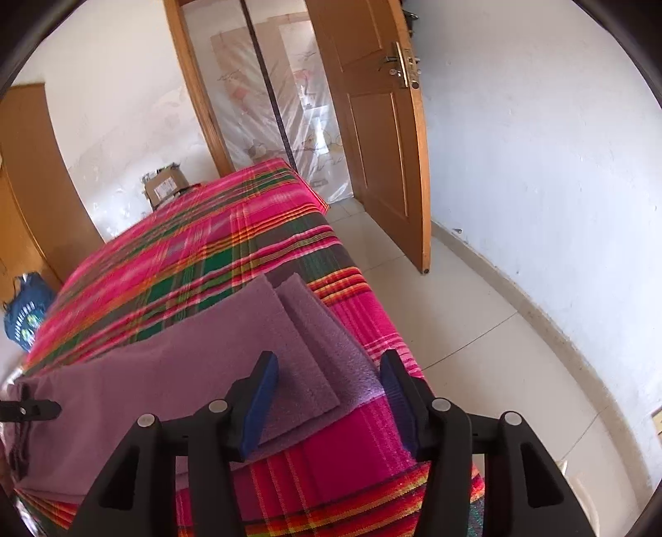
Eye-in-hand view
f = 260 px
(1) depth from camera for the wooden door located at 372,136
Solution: 1062mm
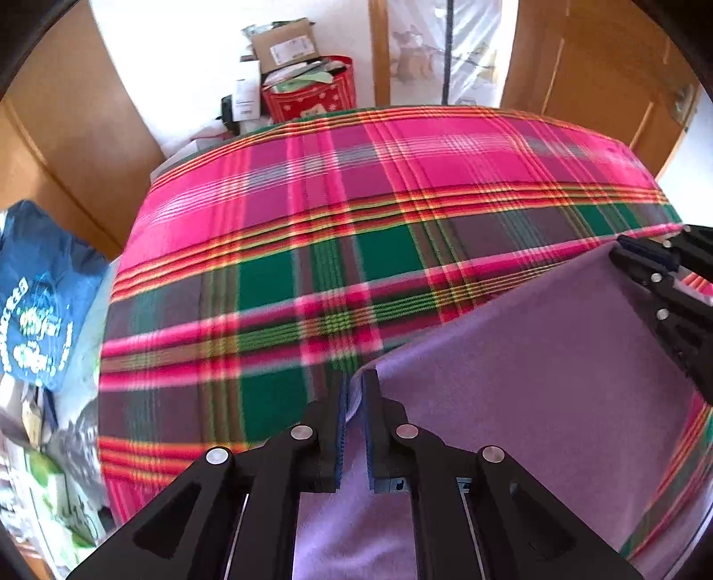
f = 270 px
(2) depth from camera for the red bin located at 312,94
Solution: 621mm
